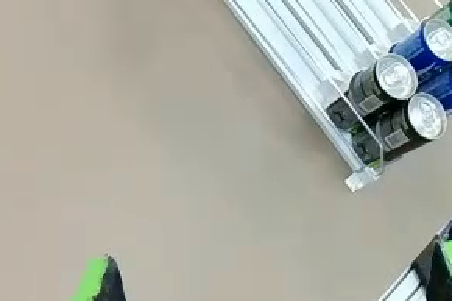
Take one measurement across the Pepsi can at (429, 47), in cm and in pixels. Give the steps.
Real size ≈ 5.0 cm
Endpoints: (415, 31), (444, 66)
Size in the image = √((444 − 415)² + (66 − 31)²) = 45 px
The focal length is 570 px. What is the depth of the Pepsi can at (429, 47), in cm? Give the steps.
Distance from the camera = focal length × real size ÷ size in the image = 570 × 5.0 ÷ 45 = 63.3 cm
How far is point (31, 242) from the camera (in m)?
0.516
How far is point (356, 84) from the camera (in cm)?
61.9
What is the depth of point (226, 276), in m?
0.569
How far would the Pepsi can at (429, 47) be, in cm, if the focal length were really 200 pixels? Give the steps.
Distance from the camera = focal length × real size ÷ size in the image = 200 × 5.0 ÷ 45 = 22.2 cm
